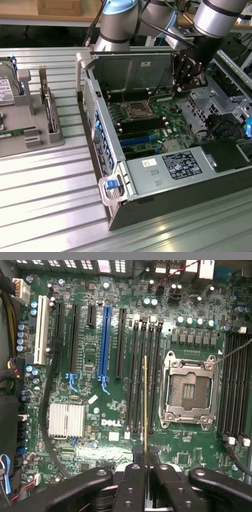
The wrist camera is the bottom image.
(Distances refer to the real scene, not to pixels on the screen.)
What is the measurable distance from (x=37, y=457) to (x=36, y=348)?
145mm

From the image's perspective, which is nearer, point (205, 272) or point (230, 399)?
point (205, 272)

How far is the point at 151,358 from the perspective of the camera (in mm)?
277

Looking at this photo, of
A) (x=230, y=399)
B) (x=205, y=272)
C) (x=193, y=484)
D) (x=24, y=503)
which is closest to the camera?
(x=24, y=503)

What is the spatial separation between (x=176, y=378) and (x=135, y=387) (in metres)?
0.06

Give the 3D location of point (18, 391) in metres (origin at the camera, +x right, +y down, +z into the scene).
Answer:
(-0.136, 0.006, 0.269)

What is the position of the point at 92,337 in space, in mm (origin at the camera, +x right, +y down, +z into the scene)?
(-44, -64, 280)

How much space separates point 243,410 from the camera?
27.3 centimetres

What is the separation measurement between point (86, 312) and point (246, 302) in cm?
21.6

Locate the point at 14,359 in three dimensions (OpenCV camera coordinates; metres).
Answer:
(-0.134, -0.032, 0.256)

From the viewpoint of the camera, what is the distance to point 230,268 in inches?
10.32

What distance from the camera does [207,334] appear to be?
0.28 m

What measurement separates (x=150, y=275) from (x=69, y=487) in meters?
0.27

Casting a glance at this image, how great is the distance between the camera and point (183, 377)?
0.28m

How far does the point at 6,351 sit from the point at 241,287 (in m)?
0.32

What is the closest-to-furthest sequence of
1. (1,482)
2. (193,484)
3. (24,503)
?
(24,503), (193,484), (1,482)

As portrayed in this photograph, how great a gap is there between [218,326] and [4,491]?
30.5cm

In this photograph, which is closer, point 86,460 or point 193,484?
point 193,484

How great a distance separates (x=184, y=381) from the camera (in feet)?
0.91

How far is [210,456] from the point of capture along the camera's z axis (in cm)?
28.0

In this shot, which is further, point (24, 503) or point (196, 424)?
point (196, 424)

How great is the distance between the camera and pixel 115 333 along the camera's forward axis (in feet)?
0.91

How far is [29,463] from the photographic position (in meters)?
0.28
